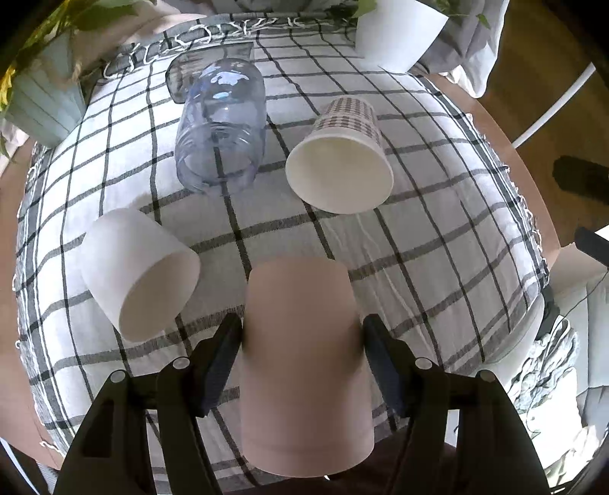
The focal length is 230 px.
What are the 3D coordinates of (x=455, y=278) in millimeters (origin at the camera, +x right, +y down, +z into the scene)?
(145, 18, 185)

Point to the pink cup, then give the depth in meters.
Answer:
(305, 362), 0.089 meters

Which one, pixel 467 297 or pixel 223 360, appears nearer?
pixel 223 360

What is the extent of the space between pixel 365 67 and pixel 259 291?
1.239 ft

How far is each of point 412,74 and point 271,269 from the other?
44.3 cm

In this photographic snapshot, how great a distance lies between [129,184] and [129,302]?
14.1 cm

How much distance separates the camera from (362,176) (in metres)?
0.145

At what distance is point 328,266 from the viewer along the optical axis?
11.5 cm

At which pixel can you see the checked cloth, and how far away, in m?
(438, 236), 0.195 m

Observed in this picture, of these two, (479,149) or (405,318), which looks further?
(479,149)

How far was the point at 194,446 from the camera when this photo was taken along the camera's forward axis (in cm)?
4.0

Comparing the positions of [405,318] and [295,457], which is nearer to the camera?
[295,457]

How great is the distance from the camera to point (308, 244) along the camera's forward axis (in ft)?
0.571

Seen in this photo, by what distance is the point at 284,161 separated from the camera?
19.2 cm

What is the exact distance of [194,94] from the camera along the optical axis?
13.0 cm

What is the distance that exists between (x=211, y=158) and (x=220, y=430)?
189 millimetres

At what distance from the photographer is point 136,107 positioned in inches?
7.64

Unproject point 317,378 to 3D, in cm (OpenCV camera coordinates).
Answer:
(0.6, 4.8, 8.6)

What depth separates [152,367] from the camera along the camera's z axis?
0.434ft
